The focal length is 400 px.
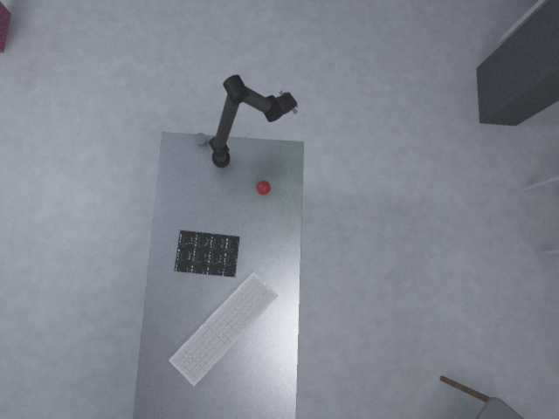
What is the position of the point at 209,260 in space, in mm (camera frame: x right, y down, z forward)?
(-264, 192, 1499)

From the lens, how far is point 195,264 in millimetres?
1492

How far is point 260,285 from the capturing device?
4.897 feet

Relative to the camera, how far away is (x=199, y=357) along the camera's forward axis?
56.16 inches

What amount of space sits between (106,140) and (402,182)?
1.681 meters

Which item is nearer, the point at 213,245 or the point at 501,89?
the point at 213,245

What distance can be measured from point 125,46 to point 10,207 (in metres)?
1.091

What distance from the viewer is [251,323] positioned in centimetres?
146.7

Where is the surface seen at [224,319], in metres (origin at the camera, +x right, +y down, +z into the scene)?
(-0.203, 0.405, 1.461)

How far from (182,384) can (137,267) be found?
842 millimetres

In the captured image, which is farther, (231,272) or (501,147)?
(501,147)

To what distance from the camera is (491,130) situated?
2.422m

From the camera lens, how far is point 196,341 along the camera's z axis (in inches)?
56.63

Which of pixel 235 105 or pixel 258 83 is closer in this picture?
pixel 235 105

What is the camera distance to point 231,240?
1520 millimetres

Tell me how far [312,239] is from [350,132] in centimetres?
67.8

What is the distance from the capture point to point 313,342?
2.096 metres
